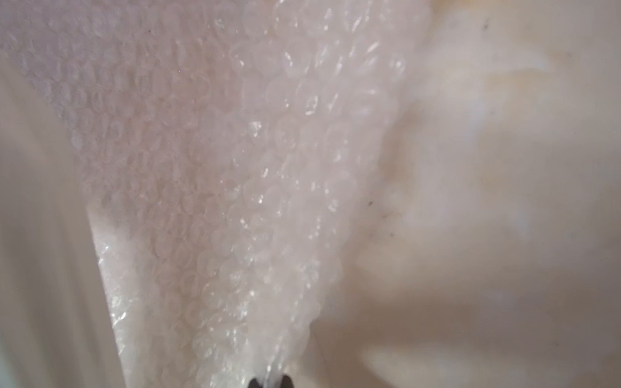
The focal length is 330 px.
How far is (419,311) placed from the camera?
0.093 m

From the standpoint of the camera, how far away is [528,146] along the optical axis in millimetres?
85

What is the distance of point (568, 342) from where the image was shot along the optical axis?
8.2 cm

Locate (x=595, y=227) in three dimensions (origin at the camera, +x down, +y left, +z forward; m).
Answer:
(0.007, -0.061, 0.081)

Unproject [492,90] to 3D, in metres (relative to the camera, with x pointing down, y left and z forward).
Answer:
(-0.022, -0.042, 0.087)

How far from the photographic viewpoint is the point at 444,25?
9.0 centimetres

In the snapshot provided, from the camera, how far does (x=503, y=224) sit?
0.283 feet

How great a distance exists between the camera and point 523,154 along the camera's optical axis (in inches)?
3.36

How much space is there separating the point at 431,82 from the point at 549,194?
1.41 inches

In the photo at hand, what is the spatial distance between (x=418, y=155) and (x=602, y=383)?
6.1 centimetres

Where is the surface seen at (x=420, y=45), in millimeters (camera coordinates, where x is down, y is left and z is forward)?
(-34, -26, 91)

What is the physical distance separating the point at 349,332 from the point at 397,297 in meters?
0.018

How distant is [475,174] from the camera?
8.8 centimetres

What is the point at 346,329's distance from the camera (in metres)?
0.099

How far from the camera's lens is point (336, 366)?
100 mm

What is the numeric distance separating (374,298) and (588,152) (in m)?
0.057

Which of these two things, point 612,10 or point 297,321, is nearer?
point 612,10

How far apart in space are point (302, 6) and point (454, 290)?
0.076 meters

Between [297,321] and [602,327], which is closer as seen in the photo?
[602,327]
